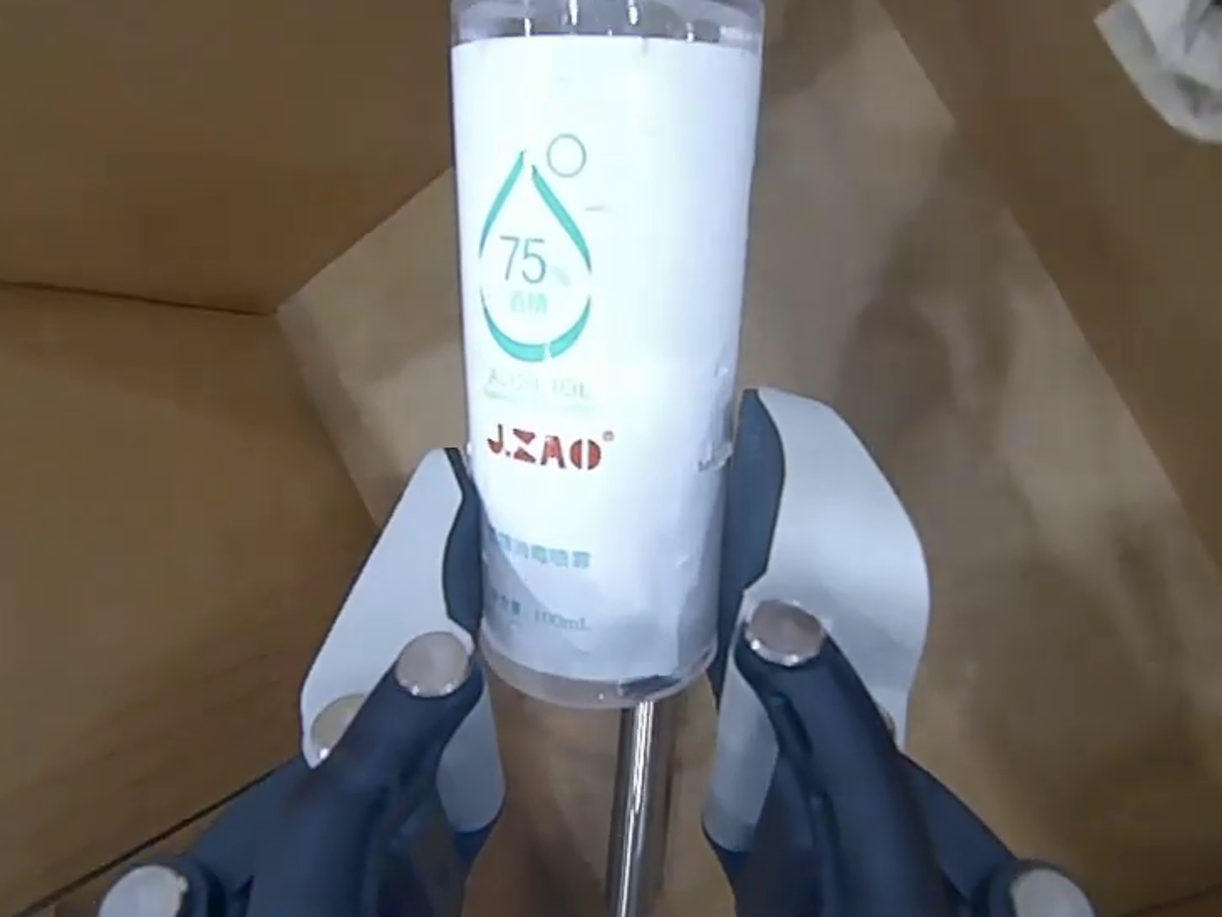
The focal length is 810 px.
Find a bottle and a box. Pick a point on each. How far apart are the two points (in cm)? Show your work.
Bottle: pixel (600, 257), depth ~ 9.5 cm
Box: pixel (7, 476), depth ~ 18.6 cm
Difference in the image plane ~ 14.5 cm
Depth difference = 18.6 - 9.5 = 9.1 cm
Total distance = sqrt(difference in the image plane**2 + depth difference**2) = sqrt(14.5**2 + 9.1**2) = 17.1 cm
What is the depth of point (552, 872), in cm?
27.5
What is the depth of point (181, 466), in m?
0.233
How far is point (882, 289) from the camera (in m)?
0.233
